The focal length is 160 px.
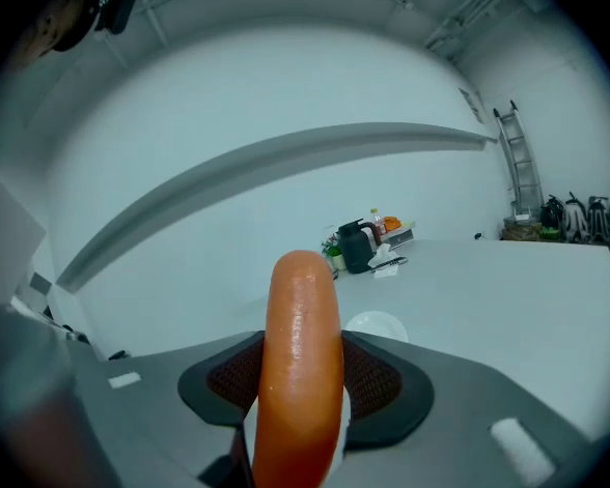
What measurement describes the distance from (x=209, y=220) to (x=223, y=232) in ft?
0.347

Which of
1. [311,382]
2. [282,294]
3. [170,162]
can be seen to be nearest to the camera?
[311,382]

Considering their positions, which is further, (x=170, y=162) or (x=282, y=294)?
(x=170, y=162)

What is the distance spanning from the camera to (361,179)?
2.894ft

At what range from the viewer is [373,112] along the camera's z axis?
0.735m

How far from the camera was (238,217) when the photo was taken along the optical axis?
772mm

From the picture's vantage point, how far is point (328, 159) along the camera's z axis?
0.849m

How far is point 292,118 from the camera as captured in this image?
26.19 inches

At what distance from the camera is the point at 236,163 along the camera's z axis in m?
0.730

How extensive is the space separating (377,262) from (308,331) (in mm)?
594

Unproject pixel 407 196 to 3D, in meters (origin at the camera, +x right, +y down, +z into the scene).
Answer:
(0.692, -0.329, 0.938)

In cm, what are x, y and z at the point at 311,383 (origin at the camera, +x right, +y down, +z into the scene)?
(0.3, 7.1, 6.3)

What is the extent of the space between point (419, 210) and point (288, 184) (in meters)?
0.908

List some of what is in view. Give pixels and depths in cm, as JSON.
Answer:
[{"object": "plate", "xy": [378, 324], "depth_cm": 29.6}]

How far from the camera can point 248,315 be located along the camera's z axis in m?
0.620

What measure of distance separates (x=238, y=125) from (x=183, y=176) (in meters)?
0.360

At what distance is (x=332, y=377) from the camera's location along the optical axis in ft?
0.221

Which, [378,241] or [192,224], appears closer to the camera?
[378,241]
